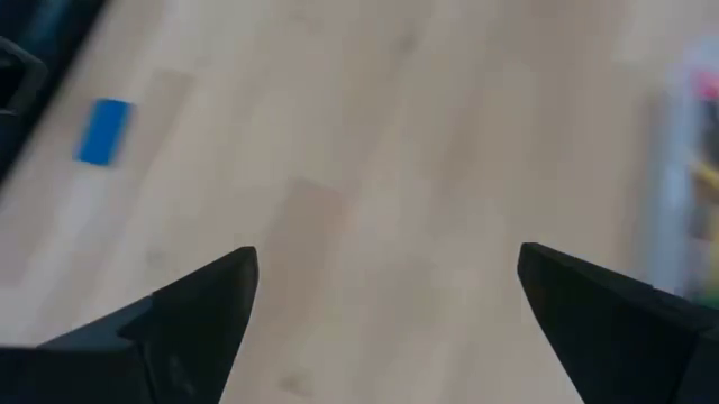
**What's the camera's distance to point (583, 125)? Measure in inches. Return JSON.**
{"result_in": 10.0}

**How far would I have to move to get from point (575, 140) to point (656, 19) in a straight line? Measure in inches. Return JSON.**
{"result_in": 4.6}

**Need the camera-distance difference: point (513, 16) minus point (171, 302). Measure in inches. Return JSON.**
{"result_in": 7.9}

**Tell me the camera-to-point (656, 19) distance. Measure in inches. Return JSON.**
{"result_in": 10.5}

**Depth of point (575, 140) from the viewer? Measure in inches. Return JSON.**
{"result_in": 9.9}

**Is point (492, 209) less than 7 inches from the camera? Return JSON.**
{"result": false}

